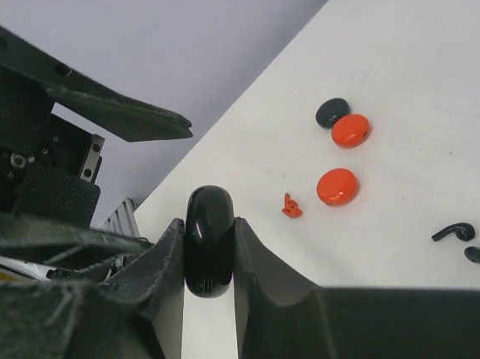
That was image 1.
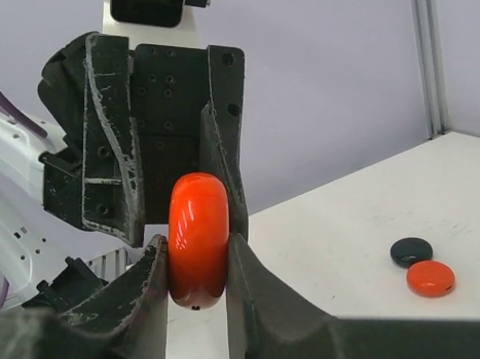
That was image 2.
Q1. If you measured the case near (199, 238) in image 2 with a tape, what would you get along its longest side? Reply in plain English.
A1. The maximum extent of the case near (199, 238) in image 2 is roughly 46 millimetres.

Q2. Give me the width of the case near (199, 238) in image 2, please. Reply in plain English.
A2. The width across the case near (199, 238) in image 2 works out to 19 millimetres.

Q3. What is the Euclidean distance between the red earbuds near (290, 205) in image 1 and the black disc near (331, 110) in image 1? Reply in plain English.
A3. The actual distance between the red earbuds near (290, 205) in image 1 and the black disc near (331, 110) in image 1 is close to 155 millimetres.

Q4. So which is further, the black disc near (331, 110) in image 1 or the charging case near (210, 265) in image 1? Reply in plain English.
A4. Between the black disc near (331, 110) in image 1 and the charging case near (210, 265) in image 1, the one lying at greater depth is the black disc.

